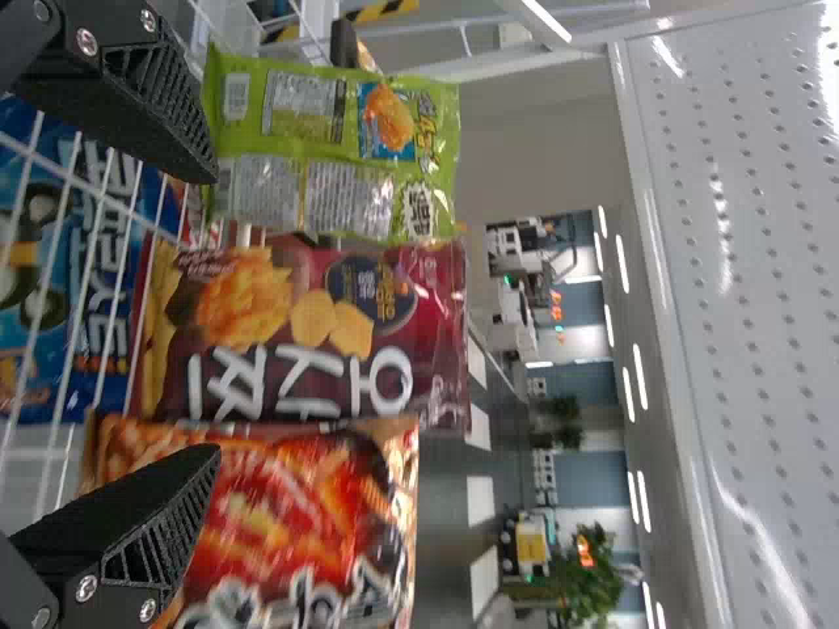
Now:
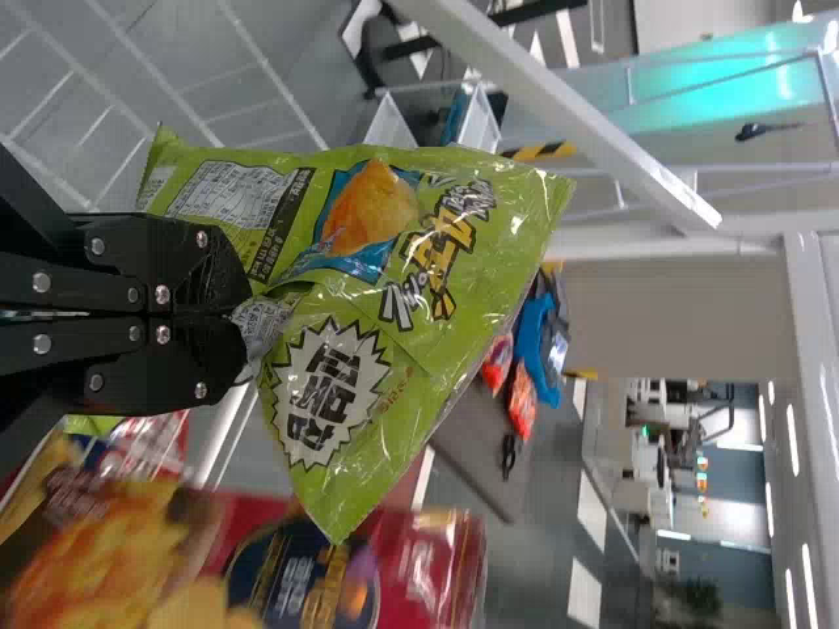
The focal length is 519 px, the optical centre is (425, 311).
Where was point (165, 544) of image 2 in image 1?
[281, 278]
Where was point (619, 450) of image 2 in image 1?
[488, 299]
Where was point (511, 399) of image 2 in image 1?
hidden
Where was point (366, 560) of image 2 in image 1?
[400, 269]
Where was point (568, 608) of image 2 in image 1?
[465, 437]
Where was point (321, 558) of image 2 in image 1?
[377, 270]
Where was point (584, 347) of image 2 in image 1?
hidden
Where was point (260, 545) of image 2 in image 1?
[337, 269]
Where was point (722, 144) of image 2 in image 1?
out of view
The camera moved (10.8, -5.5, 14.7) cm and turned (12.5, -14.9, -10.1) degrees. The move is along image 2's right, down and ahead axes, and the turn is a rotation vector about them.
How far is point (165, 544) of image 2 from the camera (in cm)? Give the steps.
In image 1: (281, 278)
Lens distortion: small
With the camera's turn undone = (281, 278) rotated by (-12.5, 14.9, 10.1) degrees = (417, 379)
Shift in x = 417 - 165 = 252 px
Pixels from centre = 417 - 425 = -8 px
Depth = (focal length · move right - pixels from centre · move ahead) / shift = (519 · 10.8 - (-8) · 14.7) / 252 = (5605.2 - (-117.6)) / 252 = 5722.8 / 252 = 22.7 cm
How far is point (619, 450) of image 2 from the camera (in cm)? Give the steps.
In image 1: (488, 299)
Lens distortion: small
With the camera's turn undone = (488, 299) rotated by (-12.5, 14.9, 10.1) degrees = (626, 442)
Shift in y = 442 - 450 = -8 px, too small to triangulate
Depth by eye ≈ 564.6 cm
